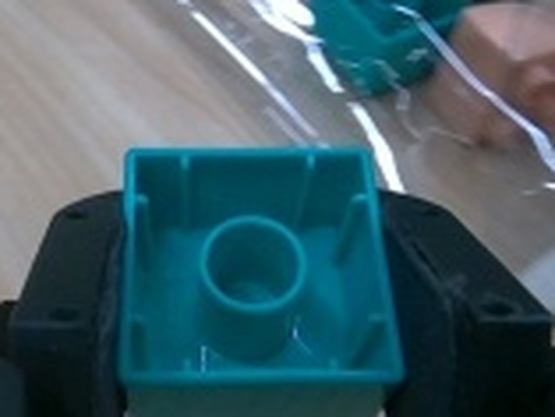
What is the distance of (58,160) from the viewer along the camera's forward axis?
18.6 centimetres

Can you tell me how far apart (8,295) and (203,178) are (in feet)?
0.299

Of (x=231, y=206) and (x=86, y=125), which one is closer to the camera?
(x=231, y=206)

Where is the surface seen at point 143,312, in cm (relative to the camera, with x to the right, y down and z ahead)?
(-1.6, 1.2, 8.9)

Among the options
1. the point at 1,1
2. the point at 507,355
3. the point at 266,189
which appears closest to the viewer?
the point at 507,355

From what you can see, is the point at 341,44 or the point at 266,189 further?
the point at 341,44

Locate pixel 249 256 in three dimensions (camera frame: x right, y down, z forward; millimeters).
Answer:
(-4, 6, 90)

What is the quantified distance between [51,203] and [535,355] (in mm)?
132

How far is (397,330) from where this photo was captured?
0.085m

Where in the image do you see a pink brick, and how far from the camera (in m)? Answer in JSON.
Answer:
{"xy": [535, 61], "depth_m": 0.186}

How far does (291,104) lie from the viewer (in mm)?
207

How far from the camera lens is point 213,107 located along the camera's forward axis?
0.203 meters

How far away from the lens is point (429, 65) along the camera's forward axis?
205mm

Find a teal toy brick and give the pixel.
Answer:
(256,288)

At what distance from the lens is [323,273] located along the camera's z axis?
0.096 meters

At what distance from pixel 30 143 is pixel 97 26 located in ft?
0.148

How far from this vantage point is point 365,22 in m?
0.198

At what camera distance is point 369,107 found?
0.689 ft
